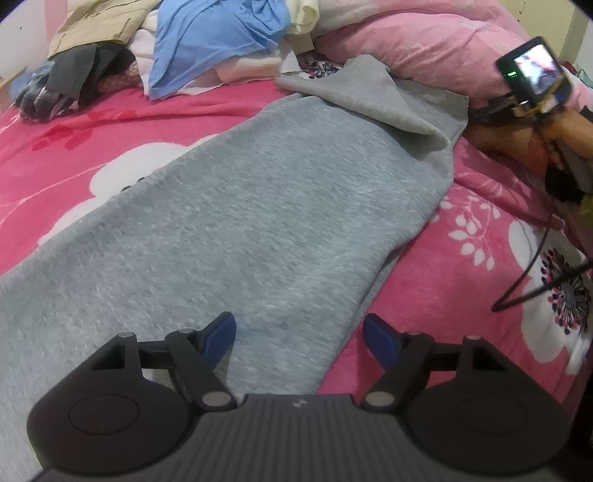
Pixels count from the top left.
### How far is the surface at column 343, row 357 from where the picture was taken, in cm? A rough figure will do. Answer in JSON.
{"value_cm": 15}

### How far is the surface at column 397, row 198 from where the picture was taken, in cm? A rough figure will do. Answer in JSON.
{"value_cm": 21}

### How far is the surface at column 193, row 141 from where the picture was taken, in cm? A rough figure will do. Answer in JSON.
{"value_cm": 25}

